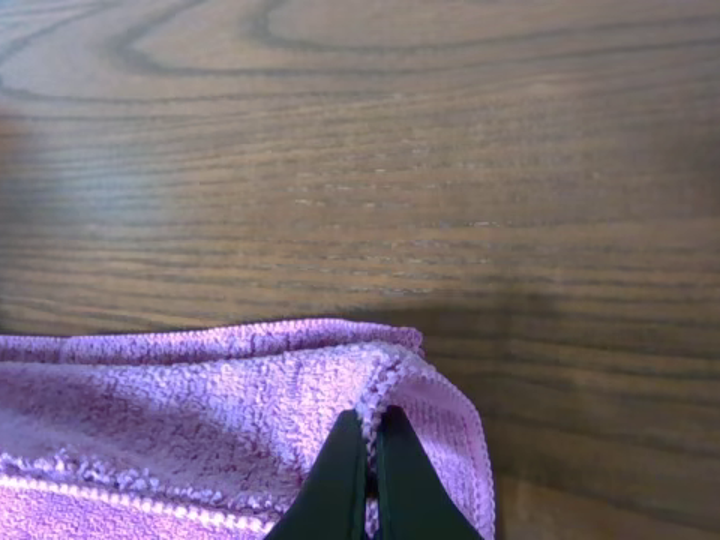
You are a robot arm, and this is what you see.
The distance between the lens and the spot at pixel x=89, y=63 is 28.2 cm.
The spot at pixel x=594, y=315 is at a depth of 14.3 cm.
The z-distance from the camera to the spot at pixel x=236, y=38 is 24.7 cm.
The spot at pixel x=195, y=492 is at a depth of 15.2 cm.
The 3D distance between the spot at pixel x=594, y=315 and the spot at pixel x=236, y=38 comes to 21.4 cm.
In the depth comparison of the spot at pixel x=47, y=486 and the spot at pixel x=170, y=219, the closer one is the spot at pixel x=47, y=486.
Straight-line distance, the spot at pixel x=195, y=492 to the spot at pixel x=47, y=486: 6.0 cm.
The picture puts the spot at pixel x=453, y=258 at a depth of 16.4 cm.
